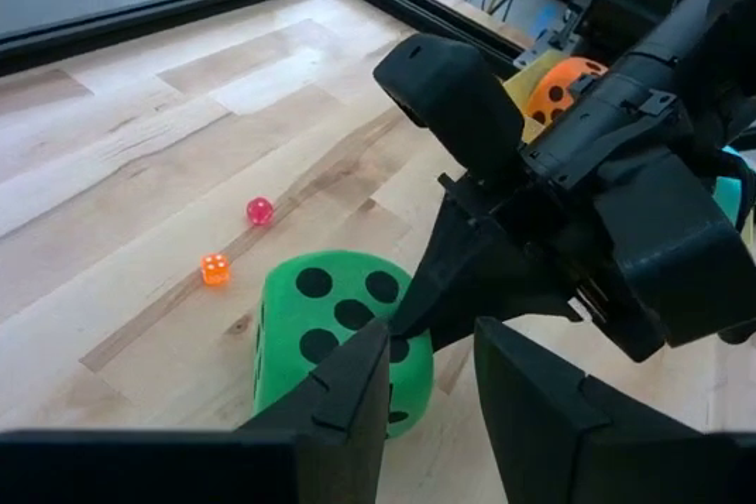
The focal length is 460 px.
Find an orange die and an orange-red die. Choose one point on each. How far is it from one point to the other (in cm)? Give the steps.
Orange die: at (215, 264), depth ≈ 28.3 cm
Orange-red die: at (550, 102), depth ≈ 47.2 cm
Offset across the image ≈ 31.9 cm
Depth offset = 47.2 − 28.3 = 18.9 cm
Straight-line distance = √(offset across the image² + depth offset²) = √(31.9² + 18.9²) = 37.1 cm
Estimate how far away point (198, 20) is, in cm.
47.2
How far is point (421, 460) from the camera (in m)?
0.255
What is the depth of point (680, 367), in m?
0.358
